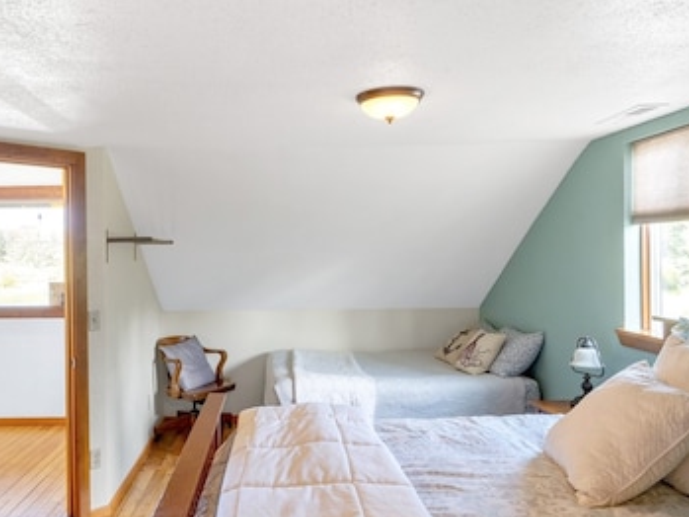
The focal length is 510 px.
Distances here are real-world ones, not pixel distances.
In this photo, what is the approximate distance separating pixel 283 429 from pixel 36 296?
145 inches

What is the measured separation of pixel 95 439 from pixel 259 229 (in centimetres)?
182

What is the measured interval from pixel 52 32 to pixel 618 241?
9.82 feet

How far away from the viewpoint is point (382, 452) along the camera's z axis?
1766 millimetres

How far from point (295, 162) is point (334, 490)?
2.28 metres

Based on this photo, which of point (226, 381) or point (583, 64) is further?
point (226, 381)

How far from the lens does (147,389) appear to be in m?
3.90

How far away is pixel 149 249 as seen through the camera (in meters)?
3.85

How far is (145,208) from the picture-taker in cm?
350

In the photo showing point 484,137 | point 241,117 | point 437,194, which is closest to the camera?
point 241,117

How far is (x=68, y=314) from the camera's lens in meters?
2.81

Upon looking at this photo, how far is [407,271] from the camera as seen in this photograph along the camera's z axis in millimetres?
4463

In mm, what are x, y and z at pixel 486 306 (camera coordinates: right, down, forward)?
(1233, 440, 4854)

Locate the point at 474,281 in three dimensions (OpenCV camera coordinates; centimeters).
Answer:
(109, 20, 467)

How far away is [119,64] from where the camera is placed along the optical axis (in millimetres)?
1694

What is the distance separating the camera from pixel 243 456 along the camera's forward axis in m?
1.73

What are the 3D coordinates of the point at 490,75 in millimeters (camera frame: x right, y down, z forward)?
(535, -694, 2062)

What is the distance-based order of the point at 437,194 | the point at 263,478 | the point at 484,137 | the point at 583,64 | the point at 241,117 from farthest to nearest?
1. the point at 437,194
2. the point at 484,137
3. the point at 241,117
4. the point at 583,64
5. the point at 263,478

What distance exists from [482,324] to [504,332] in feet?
2.06

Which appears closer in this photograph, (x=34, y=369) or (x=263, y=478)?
(x=263, y=478)

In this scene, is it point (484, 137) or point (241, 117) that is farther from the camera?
point (484, 137)

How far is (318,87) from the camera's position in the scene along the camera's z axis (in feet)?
6.86

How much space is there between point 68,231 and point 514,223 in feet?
10.3
